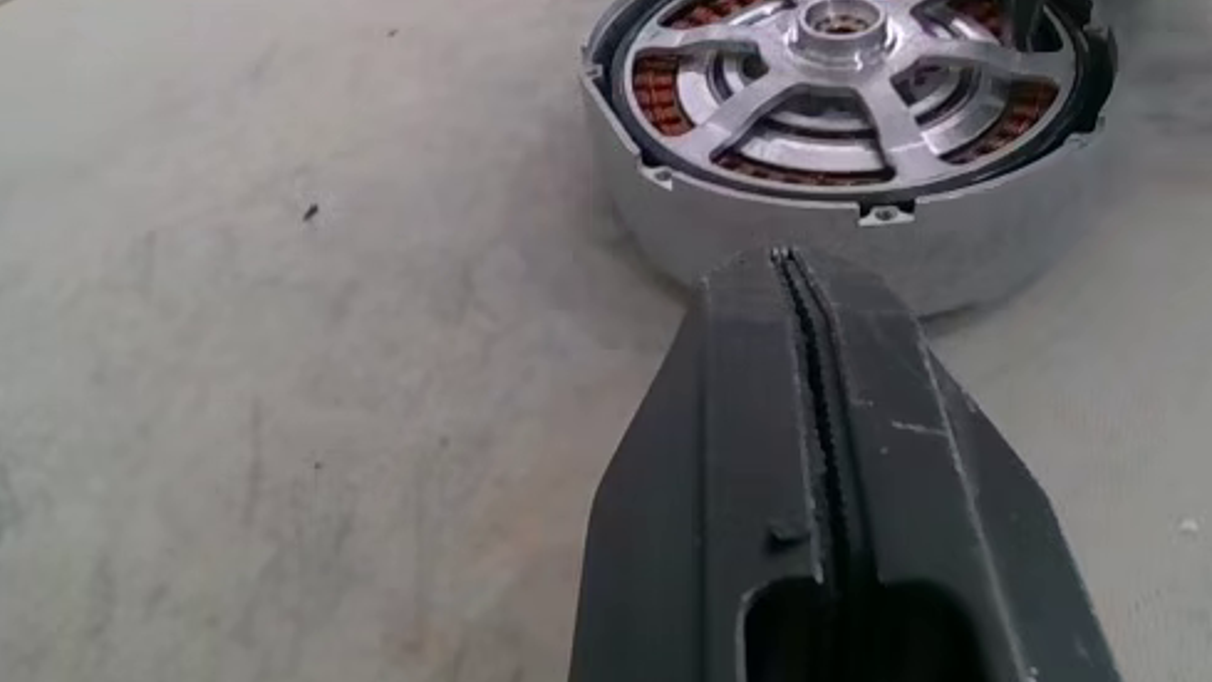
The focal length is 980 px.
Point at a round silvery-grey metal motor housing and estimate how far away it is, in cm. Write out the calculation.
Location: (809, 90)
Endpoints: (582, 76), (1100, 145)
Size in pixels = sqrt((1100 - 582)^2 + (145 - 76)^2) = 523 px
True size ≈ 8.0 cm
Distance = focal length * true size / size in pixels = 980 * 8.0 / 523 = 15.0 cm
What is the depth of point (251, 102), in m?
0.203
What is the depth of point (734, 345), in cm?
7.2
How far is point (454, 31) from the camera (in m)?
0.219
